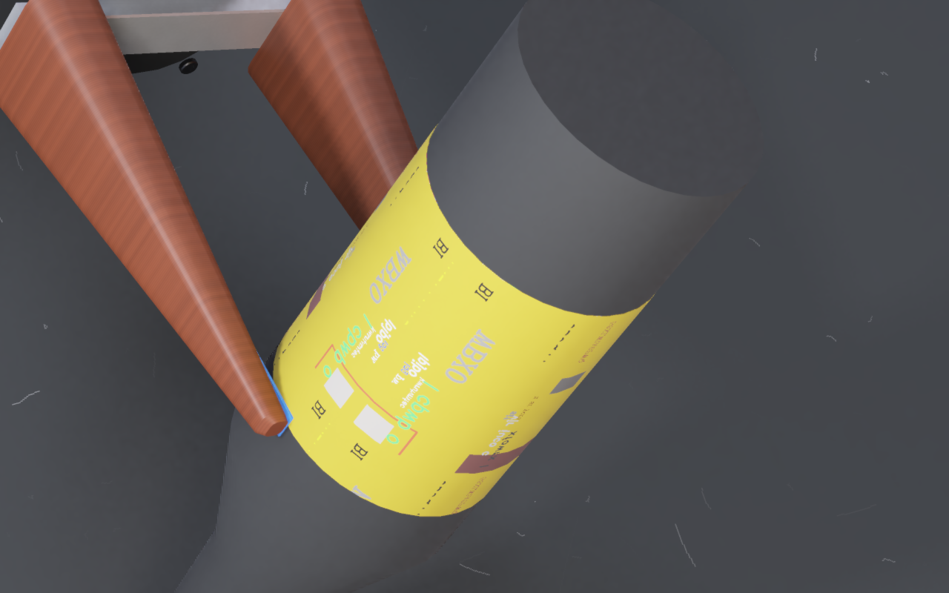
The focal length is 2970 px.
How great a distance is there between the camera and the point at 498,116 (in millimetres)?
611

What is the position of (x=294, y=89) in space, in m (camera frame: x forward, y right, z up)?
(0.758, -0.046, 0.053)

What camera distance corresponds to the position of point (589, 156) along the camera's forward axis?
599 millimetres

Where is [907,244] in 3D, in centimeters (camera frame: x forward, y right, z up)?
(86.3, 12.6, 1.5)

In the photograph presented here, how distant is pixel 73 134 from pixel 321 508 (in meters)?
0.107

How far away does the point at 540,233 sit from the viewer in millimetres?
613

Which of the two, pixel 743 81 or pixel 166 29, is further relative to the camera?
pixel 743 81

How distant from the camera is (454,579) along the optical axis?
0.817 metres

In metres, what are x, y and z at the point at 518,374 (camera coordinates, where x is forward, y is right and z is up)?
(0.641, 0.010, -0.017)

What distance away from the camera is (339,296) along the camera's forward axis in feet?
2.160

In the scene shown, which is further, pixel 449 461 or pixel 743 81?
pixel 743 81

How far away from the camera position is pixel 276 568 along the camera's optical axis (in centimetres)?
70.0

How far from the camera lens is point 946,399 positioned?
2.763 ft

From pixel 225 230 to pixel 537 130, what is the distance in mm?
273

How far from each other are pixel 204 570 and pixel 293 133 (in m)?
0.115

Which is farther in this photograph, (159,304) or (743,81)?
(743,81)

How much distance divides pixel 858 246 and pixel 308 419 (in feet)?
0.817

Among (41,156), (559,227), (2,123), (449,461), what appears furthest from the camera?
(2,123)

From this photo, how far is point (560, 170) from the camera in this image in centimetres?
60.3

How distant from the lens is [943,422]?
83.9 centimetres

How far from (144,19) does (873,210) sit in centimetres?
24.5

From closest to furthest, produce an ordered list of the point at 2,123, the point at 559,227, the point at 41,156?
1. the point at 559,227
2. the point at 41,156
3. the point at 2,123

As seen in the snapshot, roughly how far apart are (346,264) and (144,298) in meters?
0.203
